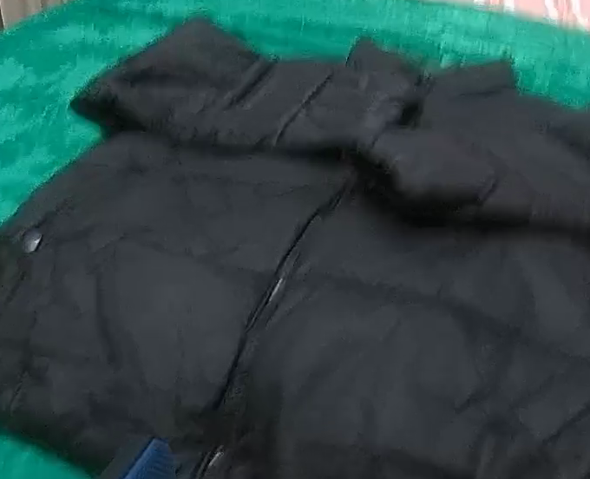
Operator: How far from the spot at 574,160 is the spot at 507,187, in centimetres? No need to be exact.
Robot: 11 cm.
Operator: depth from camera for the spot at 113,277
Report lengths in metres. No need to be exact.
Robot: 0.31 m.
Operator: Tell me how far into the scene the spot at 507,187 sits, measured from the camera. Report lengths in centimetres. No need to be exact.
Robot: 32 cm.
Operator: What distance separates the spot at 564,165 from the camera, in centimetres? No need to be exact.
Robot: 37 cm.
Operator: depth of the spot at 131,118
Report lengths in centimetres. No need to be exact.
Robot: 48 cm.
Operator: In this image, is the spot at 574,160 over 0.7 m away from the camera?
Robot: No.
